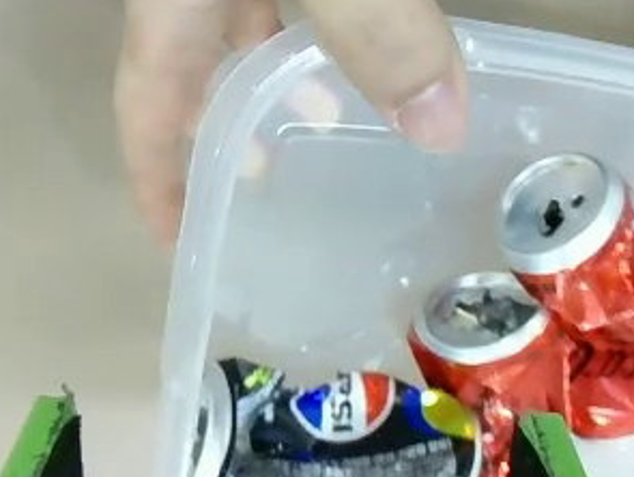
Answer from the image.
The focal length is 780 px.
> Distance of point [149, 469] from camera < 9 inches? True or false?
False
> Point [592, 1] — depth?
Close to 14.9 inches.
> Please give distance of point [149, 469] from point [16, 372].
Best guess: 3.6 inches.
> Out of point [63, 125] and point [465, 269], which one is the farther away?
Point [465, 269] is further.
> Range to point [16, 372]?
I'd estimate 13.6 inches.
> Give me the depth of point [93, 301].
The camera is 13.6 inches from point [93, 301].
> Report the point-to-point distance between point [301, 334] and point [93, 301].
3.8 inches
